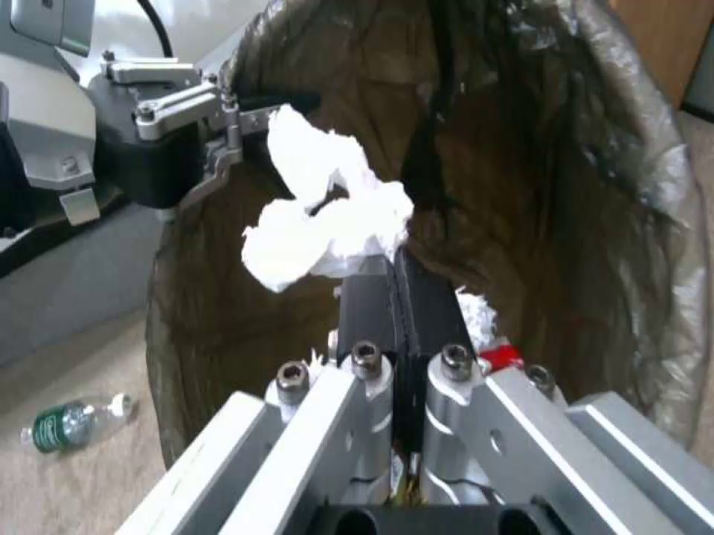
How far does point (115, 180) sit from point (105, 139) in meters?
0.015

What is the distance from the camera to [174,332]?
208 mm

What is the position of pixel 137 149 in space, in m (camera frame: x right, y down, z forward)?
(-0.098, -0.039, 0.160)

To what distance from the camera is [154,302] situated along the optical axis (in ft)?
0.647

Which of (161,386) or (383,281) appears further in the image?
(161,386)

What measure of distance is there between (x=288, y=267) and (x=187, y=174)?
8.3cm

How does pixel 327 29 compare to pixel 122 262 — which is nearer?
pixel 327 29

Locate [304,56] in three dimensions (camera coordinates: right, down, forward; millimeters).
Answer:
(-33, -99, 225)

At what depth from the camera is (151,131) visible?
0.159 metres

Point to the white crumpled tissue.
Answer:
(327, 212)

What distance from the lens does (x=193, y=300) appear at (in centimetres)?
22.2

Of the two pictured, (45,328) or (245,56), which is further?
(45,328)

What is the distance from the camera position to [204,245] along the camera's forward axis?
227 mm

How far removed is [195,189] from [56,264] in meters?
0.542

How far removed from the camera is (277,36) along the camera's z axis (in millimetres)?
203

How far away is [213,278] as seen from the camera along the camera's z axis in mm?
237

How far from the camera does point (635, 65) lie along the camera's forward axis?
0.147m

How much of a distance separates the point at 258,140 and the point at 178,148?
0.056m
